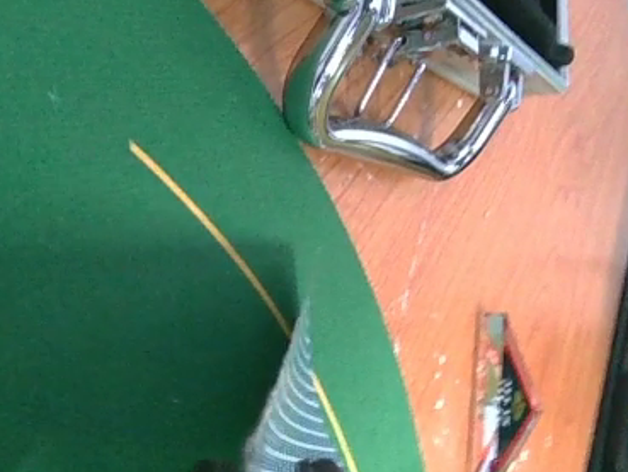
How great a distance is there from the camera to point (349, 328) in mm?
181

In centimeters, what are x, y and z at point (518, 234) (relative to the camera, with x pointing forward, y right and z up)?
(31.8, 9.4, 0.1)

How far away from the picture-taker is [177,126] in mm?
129

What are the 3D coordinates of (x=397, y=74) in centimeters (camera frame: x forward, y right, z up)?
(21.6, 2.6, 5.1)

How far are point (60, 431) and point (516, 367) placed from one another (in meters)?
0.221

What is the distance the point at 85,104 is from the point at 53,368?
0.044m

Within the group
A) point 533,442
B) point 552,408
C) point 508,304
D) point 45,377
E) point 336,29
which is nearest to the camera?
point 45,377

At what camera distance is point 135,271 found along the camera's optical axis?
11.7 cm

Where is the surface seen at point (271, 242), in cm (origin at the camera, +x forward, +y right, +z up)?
(15.3, -1.0, -0.2)

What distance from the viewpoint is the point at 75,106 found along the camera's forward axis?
0.108m

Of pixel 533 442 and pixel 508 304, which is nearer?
pixel 508 304

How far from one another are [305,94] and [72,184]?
0.061m

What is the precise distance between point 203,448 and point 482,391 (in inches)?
6.41

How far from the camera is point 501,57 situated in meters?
0.213

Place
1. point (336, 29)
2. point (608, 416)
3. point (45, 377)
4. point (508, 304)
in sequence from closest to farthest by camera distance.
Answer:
point (45, 377) < point (336, 29) < point (508, 304) < point (608, 416)

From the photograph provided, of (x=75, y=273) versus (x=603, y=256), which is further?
(x=603, y=256)

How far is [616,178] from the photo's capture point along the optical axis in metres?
0.538

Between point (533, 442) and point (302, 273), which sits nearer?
point (302, 273)

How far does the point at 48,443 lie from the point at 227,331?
0.046 metres

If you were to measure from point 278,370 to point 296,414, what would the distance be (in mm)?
11

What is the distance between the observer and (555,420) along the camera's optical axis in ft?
1.201

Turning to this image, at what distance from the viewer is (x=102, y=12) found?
114mm

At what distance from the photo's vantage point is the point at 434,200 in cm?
23.9
